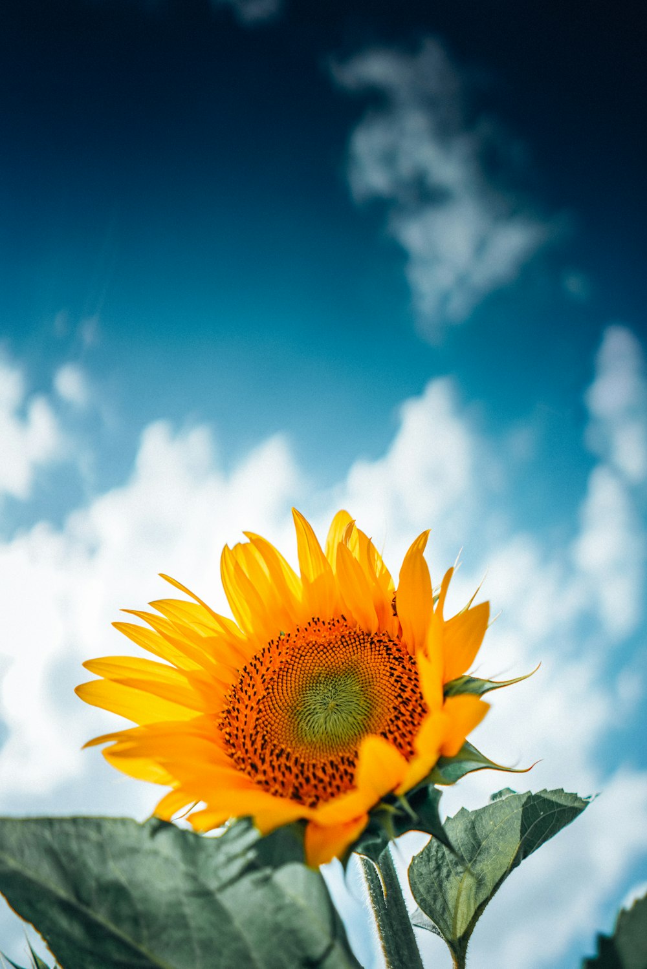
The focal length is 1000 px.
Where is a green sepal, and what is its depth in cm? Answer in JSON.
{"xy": [466, 765], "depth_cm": 42.0}
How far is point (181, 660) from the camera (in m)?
0.527
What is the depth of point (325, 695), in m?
0.509
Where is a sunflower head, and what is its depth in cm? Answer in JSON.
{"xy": [301, 694], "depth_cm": 51.1}
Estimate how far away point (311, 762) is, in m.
0.470
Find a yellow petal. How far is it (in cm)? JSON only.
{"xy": [131, 702], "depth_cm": 49.2}
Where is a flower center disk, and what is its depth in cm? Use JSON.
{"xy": [319, 708], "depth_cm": 50.3}
